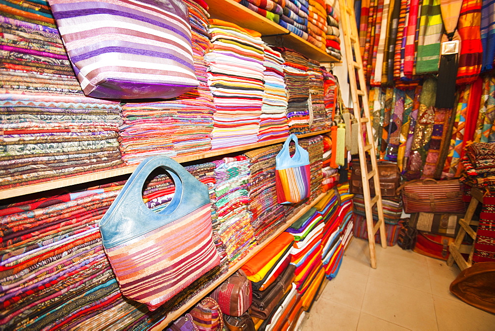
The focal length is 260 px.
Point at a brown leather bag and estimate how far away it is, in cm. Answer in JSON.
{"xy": [385, 179], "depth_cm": 209.0}
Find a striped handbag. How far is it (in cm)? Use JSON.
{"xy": [159, 235], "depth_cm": 64.5}
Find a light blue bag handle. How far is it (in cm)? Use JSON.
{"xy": [136, 210], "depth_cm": 63.2}
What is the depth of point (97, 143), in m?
0.648
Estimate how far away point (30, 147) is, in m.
0.576
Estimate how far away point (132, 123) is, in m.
0.706
